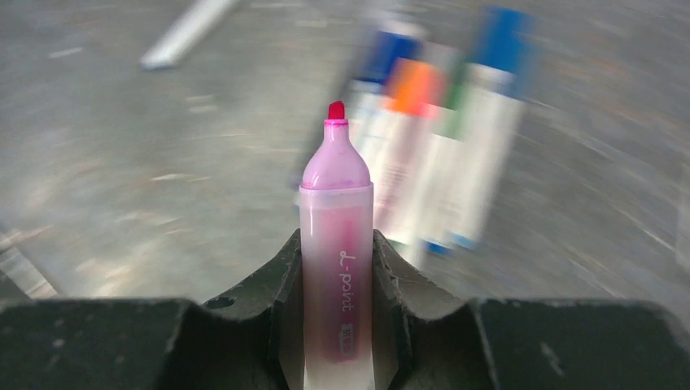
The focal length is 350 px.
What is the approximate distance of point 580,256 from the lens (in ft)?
0.72

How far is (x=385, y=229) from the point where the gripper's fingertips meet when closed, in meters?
0.08

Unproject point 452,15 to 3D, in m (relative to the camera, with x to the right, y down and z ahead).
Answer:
(0.064, -0.105, 0.204)

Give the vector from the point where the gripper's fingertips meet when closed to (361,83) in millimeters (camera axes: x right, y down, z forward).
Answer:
(13, -84, 59)

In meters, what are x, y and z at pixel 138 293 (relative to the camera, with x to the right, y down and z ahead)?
(-0.160, 0.076, 0.272)

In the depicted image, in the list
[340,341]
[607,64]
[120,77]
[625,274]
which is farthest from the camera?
[120,77]

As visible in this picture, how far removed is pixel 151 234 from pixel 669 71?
0.34 meters

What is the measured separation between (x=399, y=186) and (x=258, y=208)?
0.10 meters

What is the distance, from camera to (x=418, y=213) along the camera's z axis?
0.711ft

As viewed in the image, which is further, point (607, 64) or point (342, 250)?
point (607, 64)

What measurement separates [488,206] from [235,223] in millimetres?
171

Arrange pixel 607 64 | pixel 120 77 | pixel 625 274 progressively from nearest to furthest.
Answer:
pixel 607 64 → pixel 625 274 → pixel 120 77

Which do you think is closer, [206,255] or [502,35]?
[502,35]

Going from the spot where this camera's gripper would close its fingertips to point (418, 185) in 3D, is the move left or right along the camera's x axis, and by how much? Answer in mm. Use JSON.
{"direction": "right", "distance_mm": 47}

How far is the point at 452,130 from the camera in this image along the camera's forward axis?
211 mm

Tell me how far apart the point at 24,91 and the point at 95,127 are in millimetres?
60

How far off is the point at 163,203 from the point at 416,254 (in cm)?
18.3

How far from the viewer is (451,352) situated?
0.04 meters

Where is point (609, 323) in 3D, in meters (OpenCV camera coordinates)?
(0.025, 0.012, 0.033)

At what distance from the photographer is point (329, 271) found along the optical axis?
0.413 feet

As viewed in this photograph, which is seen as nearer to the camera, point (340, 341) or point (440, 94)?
point (340, 341)

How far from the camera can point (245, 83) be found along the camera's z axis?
0.23 m

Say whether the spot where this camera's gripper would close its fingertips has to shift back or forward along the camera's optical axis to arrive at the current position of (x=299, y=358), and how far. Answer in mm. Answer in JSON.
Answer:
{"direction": "back", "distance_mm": 49}

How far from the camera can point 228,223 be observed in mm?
250

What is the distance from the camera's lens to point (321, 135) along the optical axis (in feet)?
0.75

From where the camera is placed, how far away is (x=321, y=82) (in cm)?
22.2

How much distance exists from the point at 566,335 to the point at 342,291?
0.10 metres
